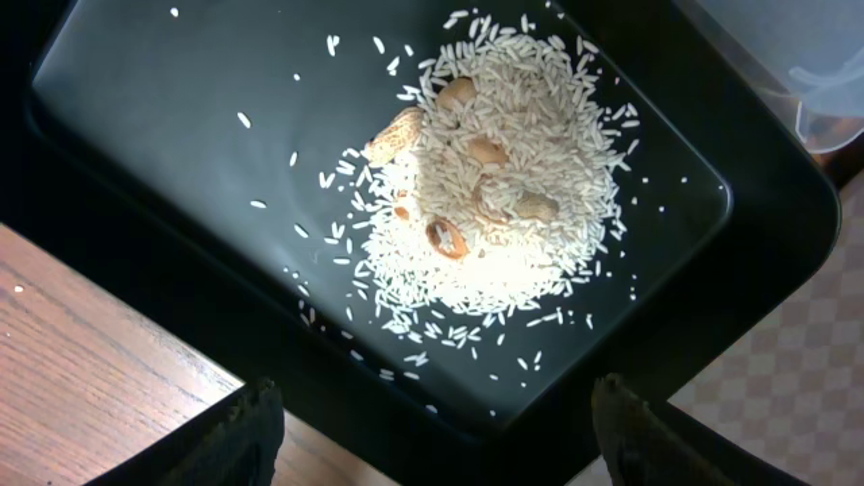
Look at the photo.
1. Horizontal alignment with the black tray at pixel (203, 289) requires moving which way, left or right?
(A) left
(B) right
A
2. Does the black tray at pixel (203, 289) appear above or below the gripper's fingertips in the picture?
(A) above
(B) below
A
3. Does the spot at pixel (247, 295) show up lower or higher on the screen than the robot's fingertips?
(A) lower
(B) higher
B
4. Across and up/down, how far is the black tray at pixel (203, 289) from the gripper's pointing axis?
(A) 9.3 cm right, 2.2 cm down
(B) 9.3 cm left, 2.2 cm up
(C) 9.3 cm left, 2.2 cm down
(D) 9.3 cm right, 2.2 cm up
C
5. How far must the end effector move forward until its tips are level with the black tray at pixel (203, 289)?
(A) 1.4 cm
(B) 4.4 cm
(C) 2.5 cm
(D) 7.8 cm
D
